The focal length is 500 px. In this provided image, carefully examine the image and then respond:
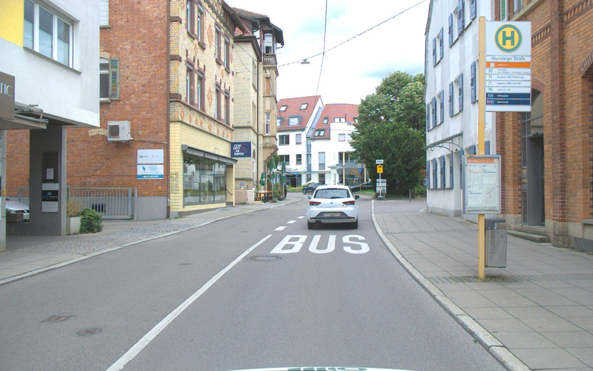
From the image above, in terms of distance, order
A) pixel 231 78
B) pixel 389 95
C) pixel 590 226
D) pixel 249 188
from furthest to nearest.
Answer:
pixel 389 95 > pixel 249 188 > pixel 231 78 > pixel 590 226

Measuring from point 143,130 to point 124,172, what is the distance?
194 cm

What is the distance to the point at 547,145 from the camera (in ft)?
39.4

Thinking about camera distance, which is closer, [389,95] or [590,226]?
[590,226]

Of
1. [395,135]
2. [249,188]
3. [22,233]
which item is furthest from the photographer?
[395,135]

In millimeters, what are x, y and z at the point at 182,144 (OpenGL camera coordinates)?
(-5266, 1611, -22112)

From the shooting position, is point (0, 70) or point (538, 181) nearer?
point (0, 70)

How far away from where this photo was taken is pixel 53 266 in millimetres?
9544

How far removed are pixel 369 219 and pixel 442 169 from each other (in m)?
3.72

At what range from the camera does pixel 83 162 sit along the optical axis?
22356 millimetres

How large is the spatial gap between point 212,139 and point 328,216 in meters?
12.4

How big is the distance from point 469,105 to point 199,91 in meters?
13.5

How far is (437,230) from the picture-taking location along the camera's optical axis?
1503 cm

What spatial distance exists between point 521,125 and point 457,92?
5.79 m

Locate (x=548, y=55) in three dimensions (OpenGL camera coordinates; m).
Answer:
(5.93, 2.91, -11.98)

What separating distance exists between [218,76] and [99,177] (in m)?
9.36

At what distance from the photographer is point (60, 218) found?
14.7 m

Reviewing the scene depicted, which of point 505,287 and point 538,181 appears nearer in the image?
point 505,287

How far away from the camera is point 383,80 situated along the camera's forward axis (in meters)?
60.0

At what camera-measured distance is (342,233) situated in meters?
15.4

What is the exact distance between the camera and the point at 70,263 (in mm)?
9925

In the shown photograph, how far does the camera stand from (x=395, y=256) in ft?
34.5

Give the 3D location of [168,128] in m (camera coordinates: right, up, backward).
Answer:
(-5.83, 2.27, -21.94)
